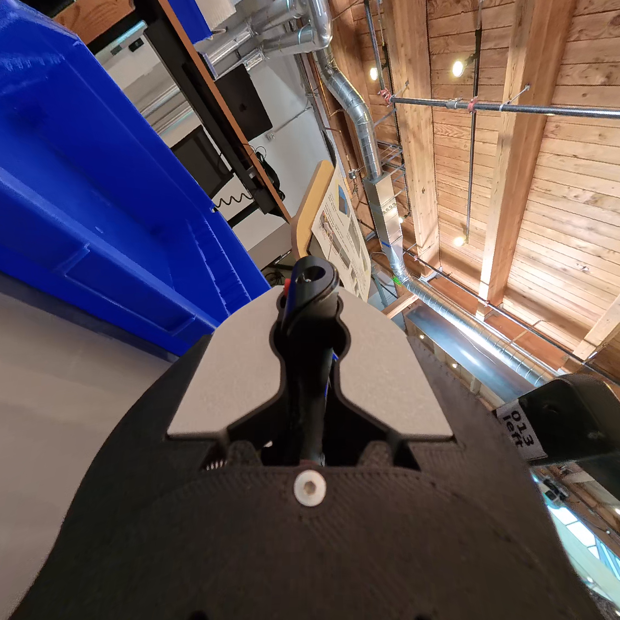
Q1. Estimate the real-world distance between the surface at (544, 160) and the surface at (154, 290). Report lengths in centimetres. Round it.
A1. 346

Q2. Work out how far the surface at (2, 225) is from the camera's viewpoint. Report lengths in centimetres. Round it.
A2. 12

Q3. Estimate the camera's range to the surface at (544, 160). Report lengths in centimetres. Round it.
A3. 240

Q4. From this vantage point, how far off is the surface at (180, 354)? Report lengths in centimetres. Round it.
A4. 23

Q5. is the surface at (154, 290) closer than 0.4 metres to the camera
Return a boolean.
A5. True

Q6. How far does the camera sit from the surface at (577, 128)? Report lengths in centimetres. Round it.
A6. 207

